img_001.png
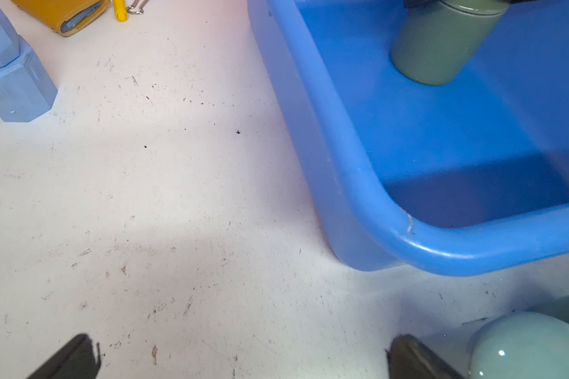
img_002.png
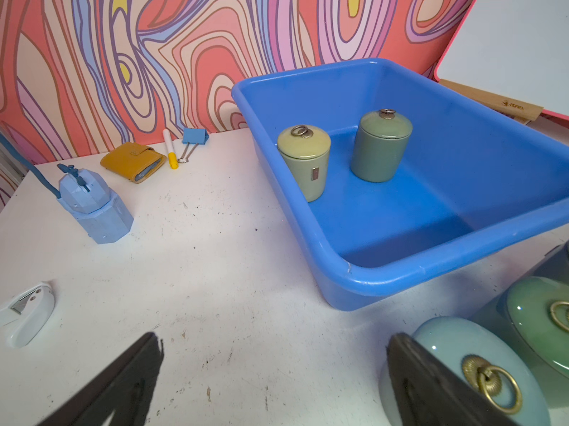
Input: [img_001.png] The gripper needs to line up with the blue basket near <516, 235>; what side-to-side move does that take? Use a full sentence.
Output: Taken left-right from the claw, the blue basket near <516, 235> is located 114 mm to the right.
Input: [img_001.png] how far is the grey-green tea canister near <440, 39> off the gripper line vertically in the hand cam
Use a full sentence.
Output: Relative to where the jaws point in the wrist view, the grey-green tea canister near <440, 39> is 63 mm up.
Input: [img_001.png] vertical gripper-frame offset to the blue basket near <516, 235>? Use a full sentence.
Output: Looking through the wrist camera, the vertical separation between the gripper's forward line and the blue basket near <516, 235> is 9 mm up.
